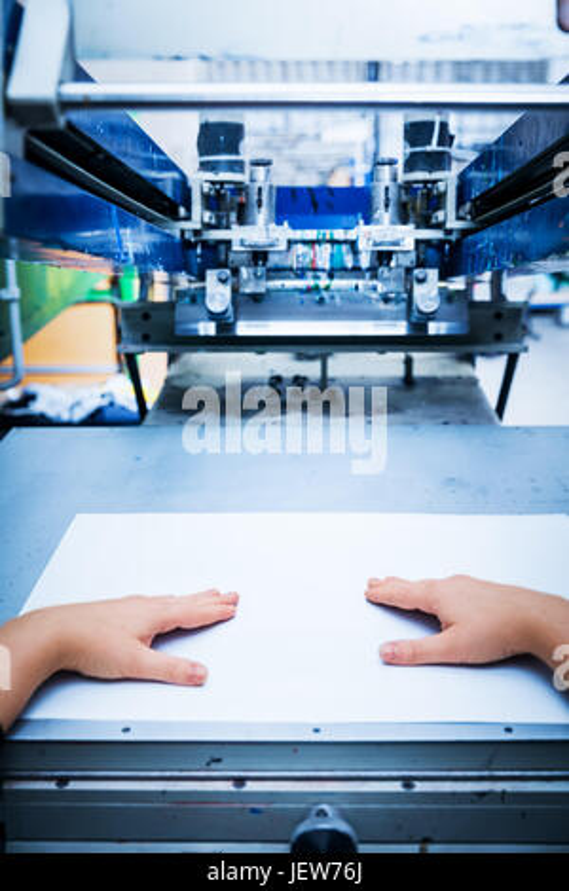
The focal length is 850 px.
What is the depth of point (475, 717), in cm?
64.1
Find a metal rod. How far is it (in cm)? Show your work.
Pixel: (507, 385)
Opposite edges: (499, 418), (514, 353)
Span in the image = sqrt((514 - 499)^2 + (418 - 353)^2) = 67 px
Real span: about 11.8 cm
Distance from the camera = focal length * real span / span in the image = 850 * 11.8 / 67 = 149.7 cm
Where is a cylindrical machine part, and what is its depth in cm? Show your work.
Pixel: (260, 194)
Opposite edges: (258, 224), (260, 158)
Span in the image = sqrt((260 - 258)^2 + (224 - 158)^2) = 66 px
Real span: about 10.2 cm
Distance from the camera = focal length * real span / span in the image = 850 * 10.2 / 66 = 131.4 cm
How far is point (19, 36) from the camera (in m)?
0.61
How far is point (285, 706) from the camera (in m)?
0.65
